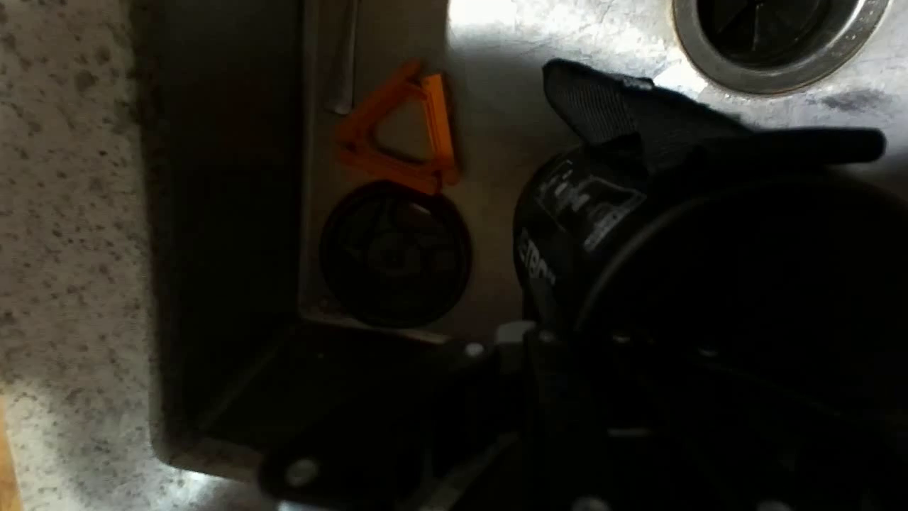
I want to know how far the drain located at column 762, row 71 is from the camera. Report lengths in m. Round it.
Depth: 0.31 metres.
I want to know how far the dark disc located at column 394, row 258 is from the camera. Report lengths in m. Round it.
Depth: 0.37 metres.
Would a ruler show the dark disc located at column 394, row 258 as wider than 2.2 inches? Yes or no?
yes
